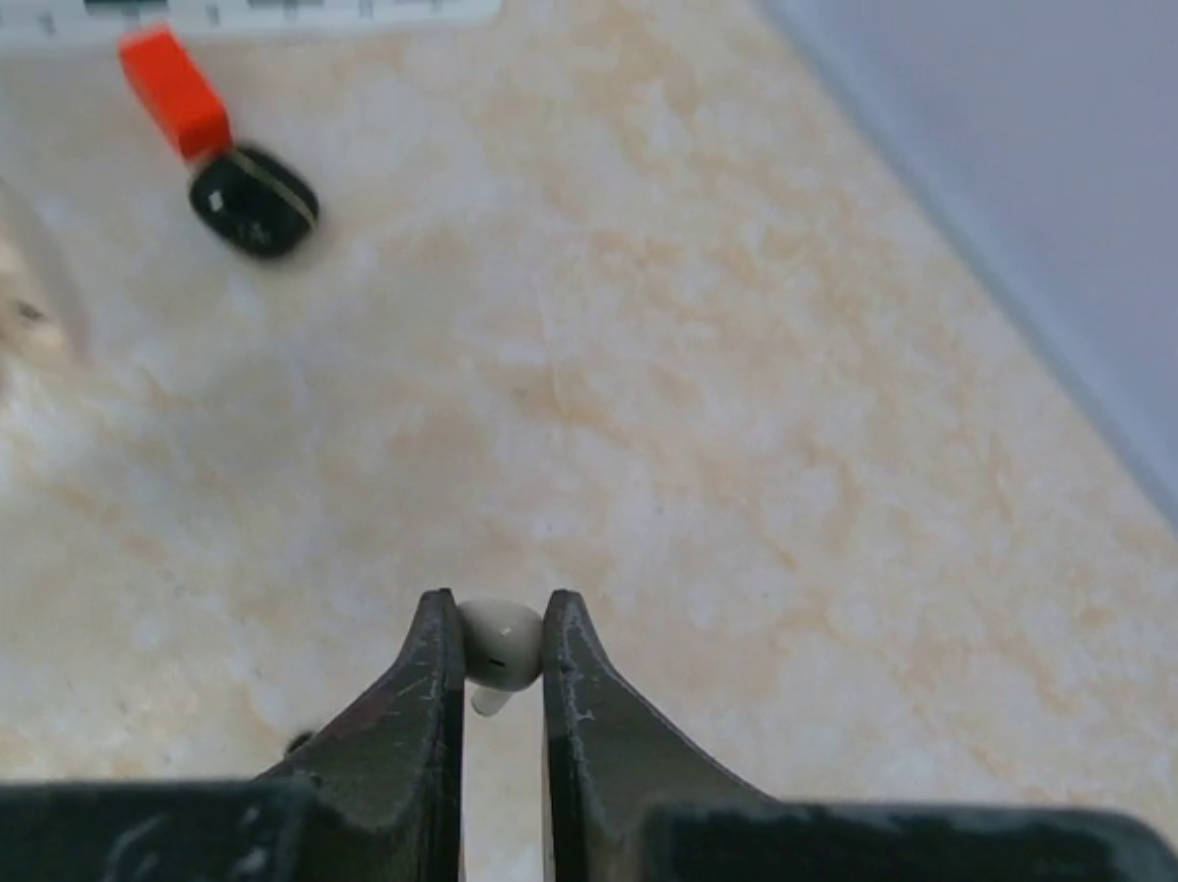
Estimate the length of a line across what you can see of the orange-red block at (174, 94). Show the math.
Actual size ≈ 2.9 cm
Edge pixels: (148, 113), (201, 75)
Size in pixels = √((201 − 148)² + (113 − 75)²) = 65 px
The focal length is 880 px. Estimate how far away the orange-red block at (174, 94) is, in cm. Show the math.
Distance = focal length × actual size ÷ size in pixels = 880 × 2.9 ÷ 65 = 39.3 cm
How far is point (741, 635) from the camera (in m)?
0.415
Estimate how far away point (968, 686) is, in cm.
43.8
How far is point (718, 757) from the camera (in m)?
0.399
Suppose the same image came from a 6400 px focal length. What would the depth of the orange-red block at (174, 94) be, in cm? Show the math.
Distance = focal length × actual size ÷ size in pixels = 6400 × 2.9 ÷ 65 = 285.5 cm
